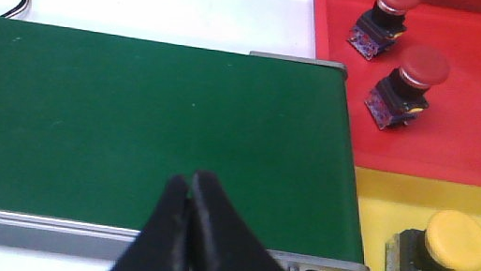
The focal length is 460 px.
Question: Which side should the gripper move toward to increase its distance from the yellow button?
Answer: left

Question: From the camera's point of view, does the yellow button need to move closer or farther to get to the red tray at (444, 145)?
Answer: farther

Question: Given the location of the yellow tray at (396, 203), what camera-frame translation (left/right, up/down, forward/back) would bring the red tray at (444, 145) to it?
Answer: left: 58 mm, down: 41 mm, back: 35 mm

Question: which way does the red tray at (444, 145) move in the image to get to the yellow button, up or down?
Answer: down

